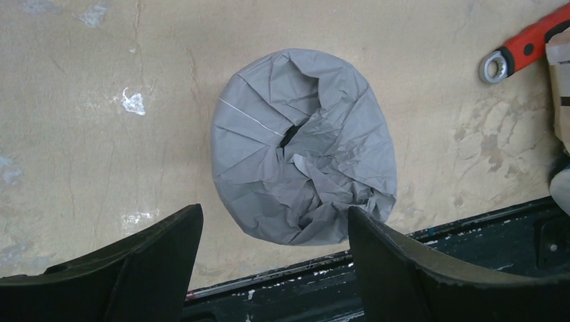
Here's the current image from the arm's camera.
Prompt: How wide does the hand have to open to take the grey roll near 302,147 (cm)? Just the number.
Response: 10.1

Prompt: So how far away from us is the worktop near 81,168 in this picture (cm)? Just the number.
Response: 23.4

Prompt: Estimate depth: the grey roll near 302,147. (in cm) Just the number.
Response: 15.7

